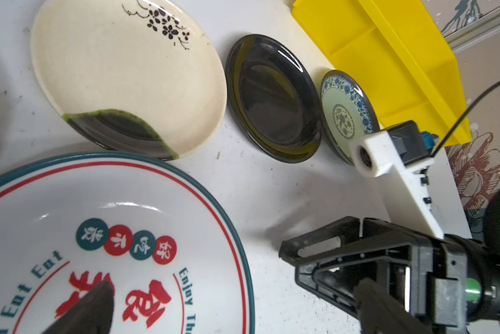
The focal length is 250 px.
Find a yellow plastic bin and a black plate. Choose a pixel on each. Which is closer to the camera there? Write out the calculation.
Yellow plastic bin: pixel (359, 11), depth ≈ 33.8 cm
Black plate: pixel (273, 97), depth ≈ 30.4 cm
Compare the depths: 30.4 < 33.8
Answer: black plate
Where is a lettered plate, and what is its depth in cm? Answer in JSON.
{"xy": [83, 220], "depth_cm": 16.1}
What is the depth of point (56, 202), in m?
0.152
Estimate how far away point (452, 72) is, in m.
0.531
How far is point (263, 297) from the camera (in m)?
0.225
